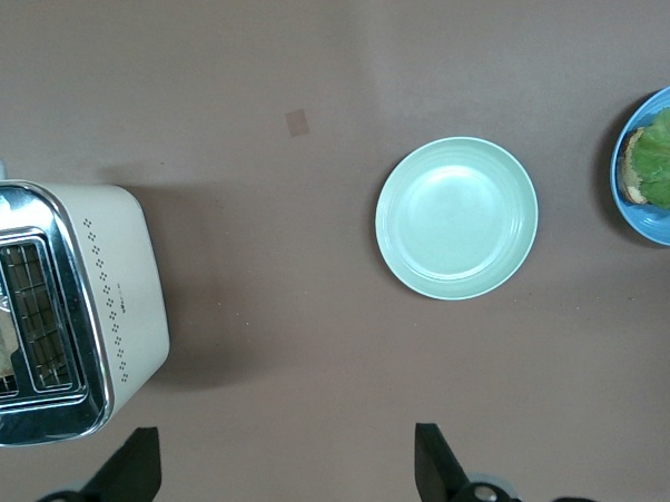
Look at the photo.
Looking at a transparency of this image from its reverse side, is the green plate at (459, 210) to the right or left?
left
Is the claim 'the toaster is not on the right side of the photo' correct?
yes
